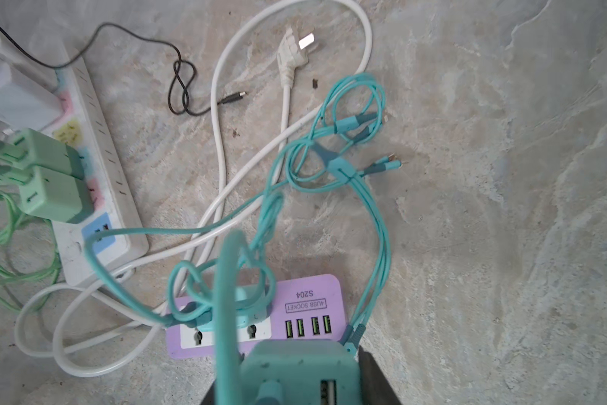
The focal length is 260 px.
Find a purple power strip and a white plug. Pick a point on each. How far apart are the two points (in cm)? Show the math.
Purple power strip: pixel (308, 298), depth: about 21.2 cm
White plug: pixel (293, 48), depth: about 26.4 cm
Gap in the image plane: about 22.5 cm
Depth gap = 26.4 - 21.2 = 5.2 cm
Straight-line distance = sqrt(gap in the image plane^2 + depth gap^2) = sqrt(22.5^2 + 5.2^2) = 23.1 cm
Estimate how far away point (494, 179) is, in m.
0.228
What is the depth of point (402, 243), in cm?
23.4
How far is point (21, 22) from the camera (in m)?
0.405
